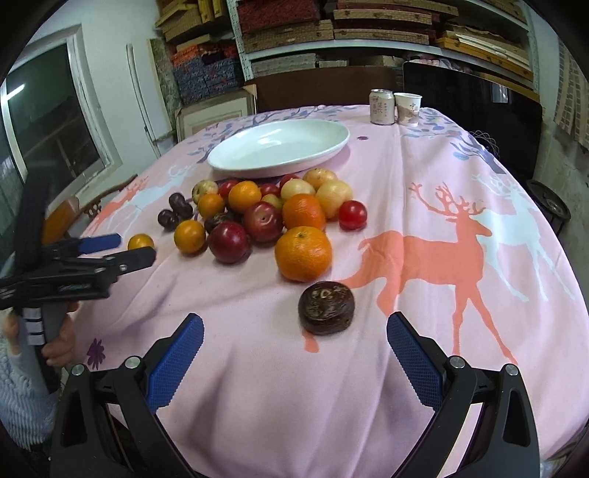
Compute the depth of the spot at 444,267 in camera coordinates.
174 millimeters
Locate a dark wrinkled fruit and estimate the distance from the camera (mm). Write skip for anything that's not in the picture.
326,307, 147 millimeters
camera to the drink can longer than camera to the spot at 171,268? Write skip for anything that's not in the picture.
yes
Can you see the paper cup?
yes
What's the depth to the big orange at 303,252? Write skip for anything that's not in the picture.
170 millimeters
